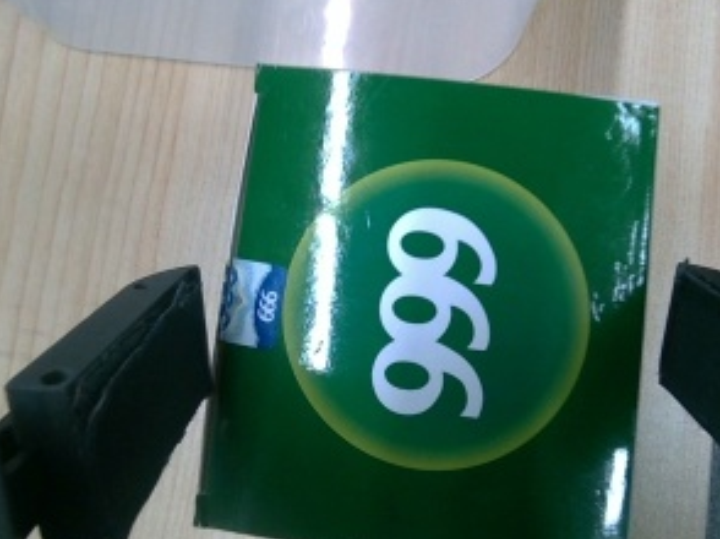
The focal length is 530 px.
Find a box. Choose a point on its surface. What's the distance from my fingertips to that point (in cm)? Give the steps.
Where the fingertips would meet: at (425, 295), depth ≈ 11.4 cm
Box: at (420, 425), depth ≈ 9.5 cm
Forward = object depth − fingertip depth = 9.5 − 11.4 = -1.9 cm
Right of the fingertips ≈ -0.2 cm
Down from the fingertips ≈ 2.2 cm
Straight-line distance = √(forward² + right² + down²) = √((-1.9)² + (-0.2)² + 2.2²) = 2.9 cm
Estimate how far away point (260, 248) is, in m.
0.100
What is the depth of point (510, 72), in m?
0.179
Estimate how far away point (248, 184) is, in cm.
10.2
